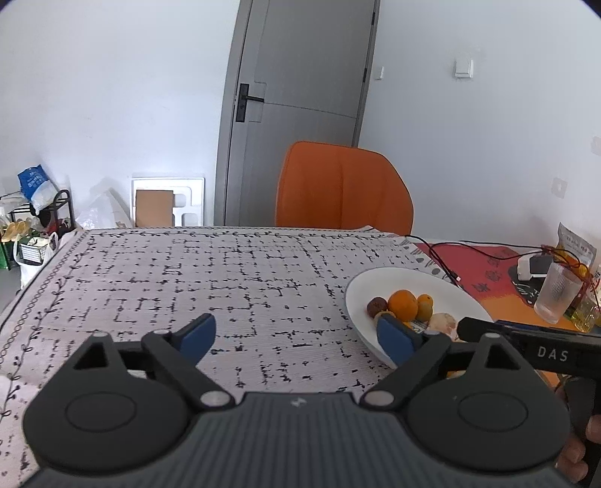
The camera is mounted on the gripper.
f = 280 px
Prompt: Can you tell if the point at column 275, row 117 is more than 94 centimeters away from the camera? Write 1 for yes and 0 for no.
Response: 1

Prompt: The point at column 508, row 274 is how far from the point at column 82, row 106? I need it in centimetres.
Response: approximately 211.0 centimeters

Prompt: Which would the camera see as farther away: the point at column 373, row 127 or the point at column 508, row 274?
Response: the point at column 373, row 127

Prompt: What's the distance from my viewpoint to the point at column 208, row 78? I need it in centimetres.
Response: approximately 130.9 centimeters

Prompt: Can you see whether the point at column 493, row 245 or the point at column 82, row 106 is farther from the camera?
Response: the point at column 82, row 106

Prompt: Depth of the point at column 514, row 118 from the viewer? I need it in centimetres.
Response: approximately 66.2 centimeters

Prompt: I'd like to know the distance between the point at column 275, row 117 and the point at column 373, row 127. I need it in centimetres.
Response: approximately 59.8 centimeters

